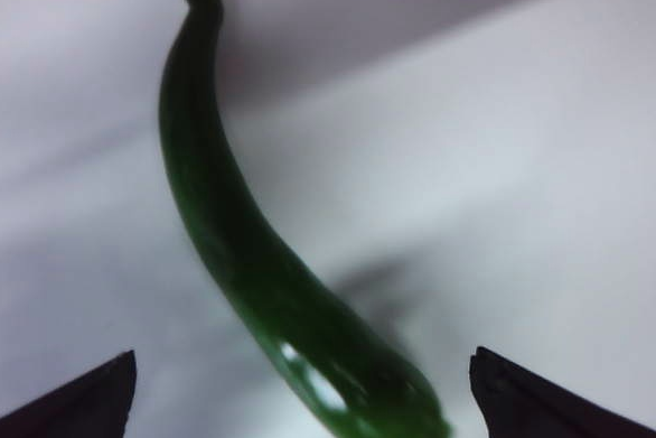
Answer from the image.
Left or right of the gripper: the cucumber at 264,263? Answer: Left
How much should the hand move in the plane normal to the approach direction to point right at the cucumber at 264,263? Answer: 1.1 cm to the left; 2.3 cm up
